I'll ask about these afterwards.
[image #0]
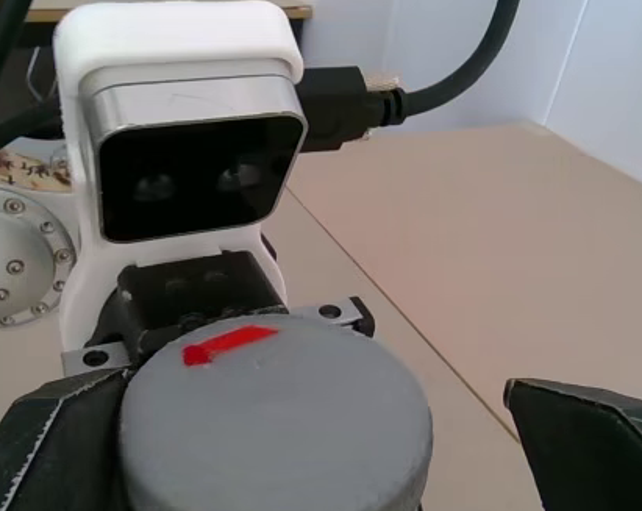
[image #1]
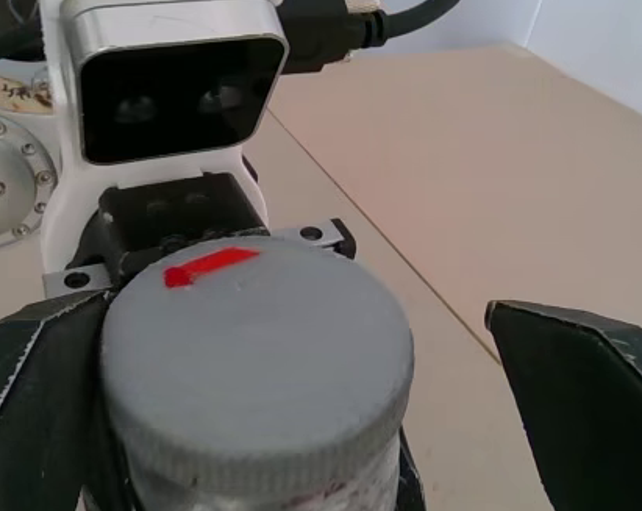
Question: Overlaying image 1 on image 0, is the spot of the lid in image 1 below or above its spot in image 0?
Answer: above

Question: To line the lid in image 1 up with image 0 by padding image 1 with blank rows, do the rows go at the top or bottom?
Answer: top

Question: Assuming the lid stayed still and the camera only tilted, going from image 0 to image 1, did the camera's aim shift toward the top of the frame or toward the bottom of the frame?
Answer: toward the bottom of the frame

